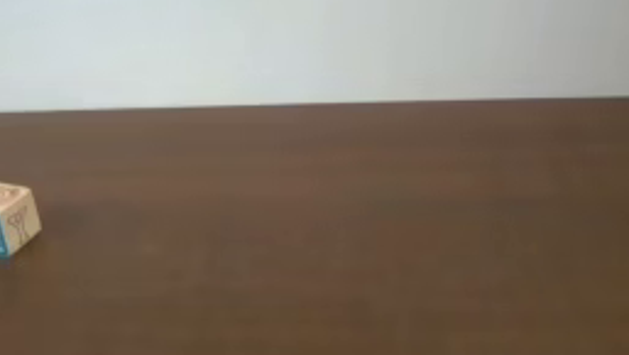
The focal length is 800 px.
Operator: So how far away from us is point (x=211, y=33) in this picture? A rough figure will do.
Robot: 0.61 m
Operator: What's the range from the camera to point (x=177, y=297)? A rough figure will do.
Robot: 0.41 m
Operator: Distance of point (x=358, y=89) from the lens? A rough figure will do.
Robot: 0.63 m
